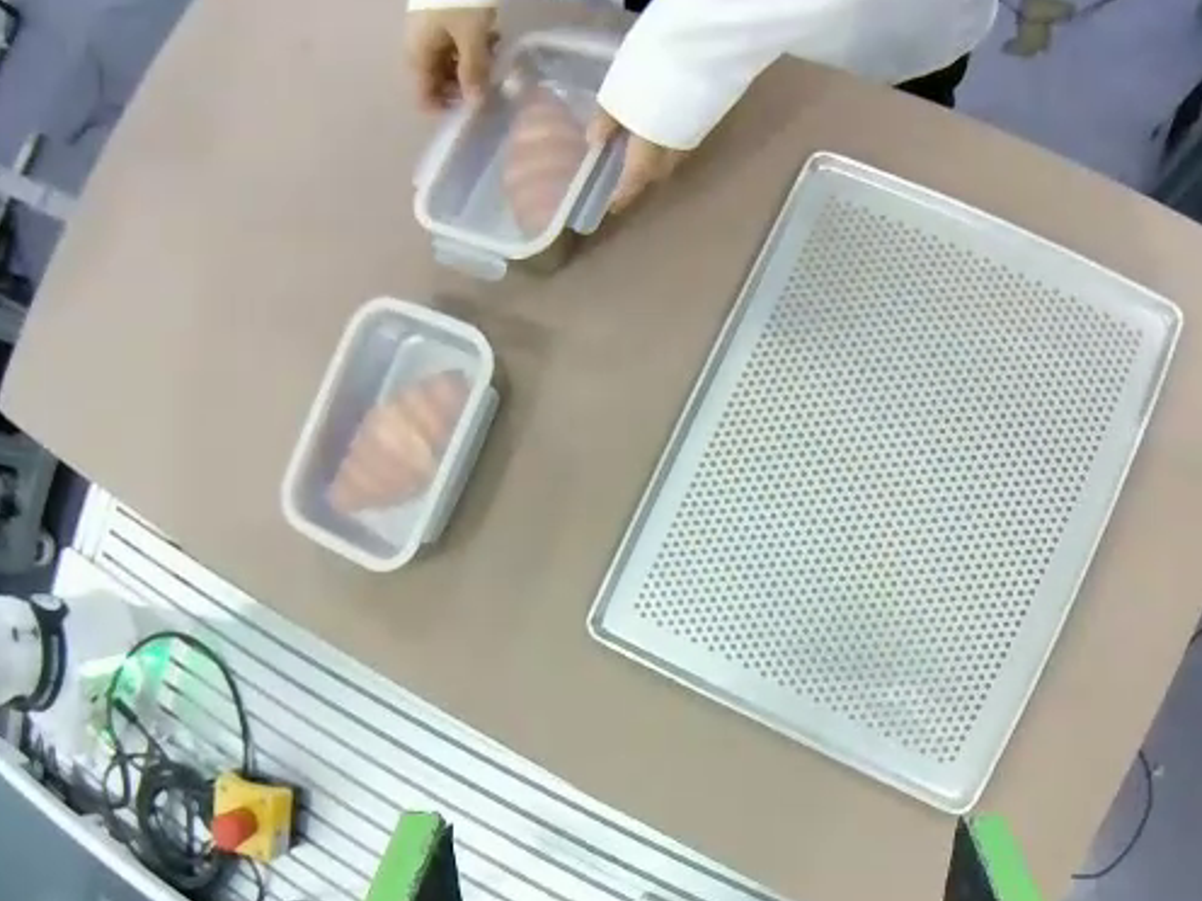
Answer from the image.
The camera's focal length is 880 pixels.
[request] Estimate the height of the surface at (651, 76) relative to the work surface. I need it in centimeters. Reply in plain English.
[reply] Its height is 11.0 centimeters.
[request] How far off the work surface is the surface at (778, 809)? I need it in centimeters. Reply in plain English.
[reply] It's 0.0 centimeters up.
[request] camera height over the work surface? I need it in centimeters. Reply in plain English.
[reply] The camera is at 62.1 centimeters.
